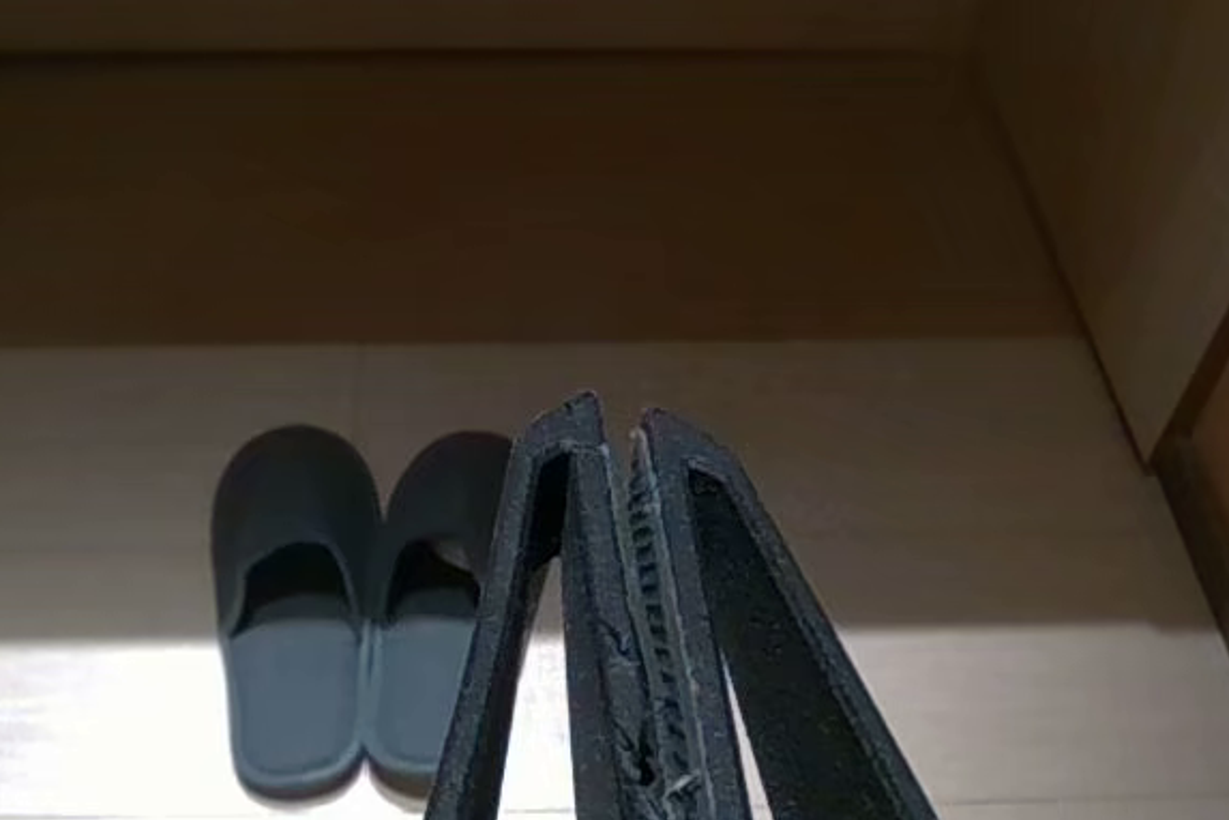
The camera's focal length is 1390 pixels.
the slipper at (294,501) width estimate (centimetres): 8.4
